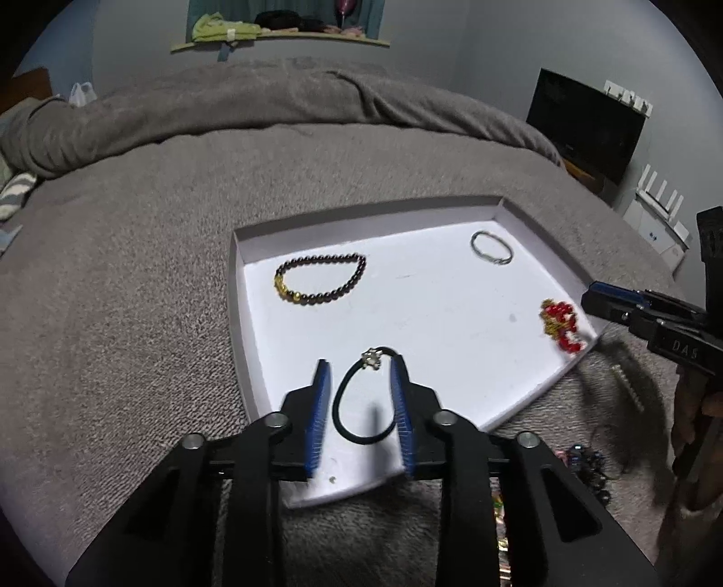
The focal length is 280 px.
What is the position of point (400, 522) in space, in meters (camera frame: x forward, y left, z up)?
(0.104, -0.019, -0.110)

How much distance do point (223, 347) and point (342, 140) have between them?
42.9 centimetres

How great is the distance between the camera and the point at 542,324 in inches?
7.91

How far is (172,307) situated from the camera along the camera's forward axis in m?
0.174

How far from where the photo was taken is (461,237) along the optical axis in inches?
10.55

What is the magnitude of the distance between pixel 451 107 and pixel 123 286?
2.547ft

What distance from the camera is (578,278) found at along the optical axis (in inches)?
8.53

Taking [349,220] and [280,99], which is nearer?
[349,220]

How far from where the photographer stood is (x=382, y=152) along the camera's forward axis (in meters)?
0.422

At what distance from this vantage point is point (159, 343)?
0.501ft

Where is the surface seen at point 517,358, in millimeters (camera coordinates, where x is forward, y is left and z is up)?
(178, -114, -44)

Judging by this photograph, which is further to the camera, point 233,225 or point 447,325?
point 233,225

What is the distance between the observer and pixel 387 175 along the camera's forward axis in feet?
1.172

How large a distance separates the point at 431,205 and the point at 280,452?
9.75 inches

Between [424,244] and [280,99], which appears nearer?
[424,244]

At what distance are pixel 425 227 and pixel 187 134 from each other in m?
0.542

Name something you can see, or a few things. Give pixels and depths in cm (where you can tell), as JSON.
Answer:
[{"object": "bunched duvet", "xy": [271, 103], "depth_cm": 46.6}, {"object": "small charm", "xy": [371, 359], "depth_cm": 17.0}, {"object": "shallow white tray", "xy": [362, 211], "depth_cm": 23.1}, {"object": "dark screen", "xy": [588, 121]}, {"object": "silver bangle", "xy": [476, 239]}]

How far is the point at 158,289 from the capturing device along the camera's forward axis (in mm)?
182
